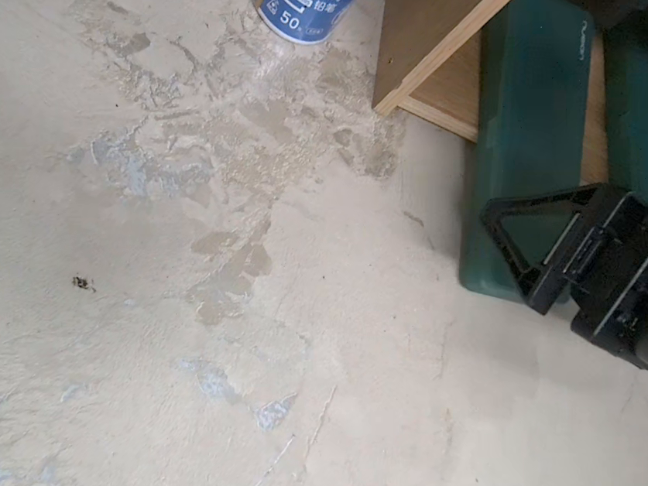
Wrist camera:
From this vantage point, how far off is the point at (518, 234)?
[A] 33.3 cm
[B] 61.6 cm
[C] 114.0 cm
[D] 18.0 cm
A
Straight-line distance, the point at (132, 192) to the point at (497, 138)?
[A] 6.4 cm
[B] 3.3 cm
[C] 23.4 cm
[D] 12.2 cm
C
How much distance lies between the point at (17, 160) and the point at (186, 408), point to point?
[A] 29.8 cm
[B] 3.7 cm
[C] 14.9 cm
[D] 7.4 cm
C
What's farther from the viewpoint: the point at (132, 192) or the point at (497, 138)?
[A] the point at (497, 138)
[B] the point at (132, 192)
A
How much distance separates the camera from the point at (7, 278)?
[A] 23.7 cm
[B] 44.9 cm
A
